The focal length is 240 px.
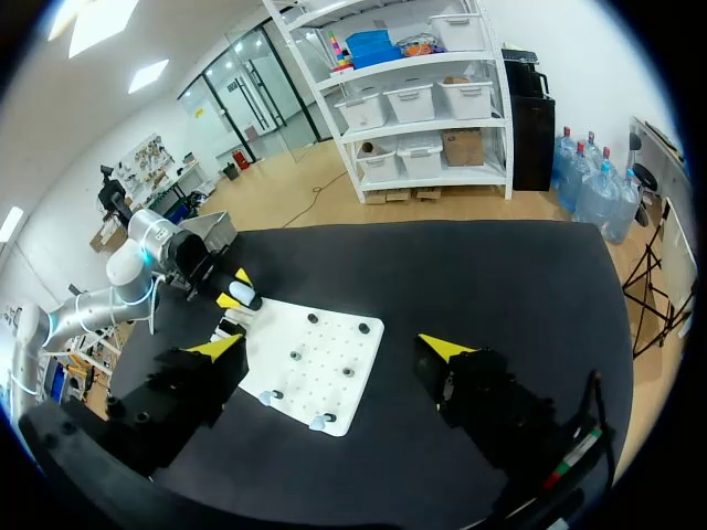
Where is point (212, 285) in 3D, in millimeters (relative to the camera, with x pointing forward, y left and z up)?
(386, 235, -51)

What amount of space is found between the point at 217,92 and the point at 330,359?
487.2 cm

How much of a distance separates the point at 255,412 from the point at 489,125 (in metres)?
1.55

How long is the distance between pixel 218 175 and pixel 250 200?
247.4cm

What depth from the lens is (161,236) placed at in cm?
34.9

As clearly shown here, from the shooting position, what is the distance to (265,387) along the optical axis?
27.8 centimetres

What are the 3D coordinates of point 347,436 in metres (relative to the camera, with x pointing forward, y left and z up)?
(0.206, -0.009, -0.202)

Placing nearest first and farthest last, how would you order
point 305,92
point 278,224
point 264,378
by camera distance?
1. point 264,378
2. point 278,224
3. point 305,92

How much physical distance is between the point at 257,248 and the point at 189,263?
0.19m

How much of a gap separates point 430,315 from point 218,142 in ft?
17.18

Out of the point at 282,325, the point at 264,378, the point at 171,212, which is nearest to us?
the point at 264,378

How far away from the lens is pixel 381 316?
0.30 meters

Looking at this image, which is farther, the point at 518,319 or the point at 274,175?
the point at 274,175

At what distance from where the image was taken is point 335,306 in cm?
34.0

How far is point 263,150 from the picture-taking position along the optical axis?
3932 mm

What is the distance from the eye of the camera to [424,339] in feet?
0.33

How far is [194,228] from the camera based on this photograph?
0.71 meters

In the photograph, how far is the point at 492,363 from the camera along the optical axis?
0.07 metres

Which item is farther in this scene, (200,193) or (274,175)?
(200,193)

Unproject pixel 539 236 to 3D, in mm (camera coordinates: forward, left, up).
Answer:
(267, -316, 33)

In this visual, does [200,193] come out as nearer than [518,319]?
No

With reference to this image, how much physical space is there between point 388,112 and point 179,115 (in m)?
4.75

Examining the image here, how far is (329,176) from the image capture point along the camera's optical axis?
7.863 feet
